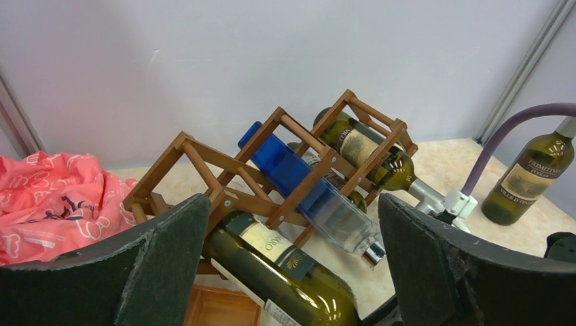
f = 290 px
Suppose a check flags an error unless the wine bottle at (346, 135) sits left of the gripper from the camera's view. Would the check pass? no
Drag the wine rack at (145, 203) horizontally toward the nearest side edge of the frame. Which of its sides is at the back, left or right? right
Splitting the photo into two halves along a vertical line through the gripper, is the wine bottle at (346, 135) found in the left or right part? right
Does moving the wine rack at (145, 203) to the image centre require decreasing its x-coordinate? no
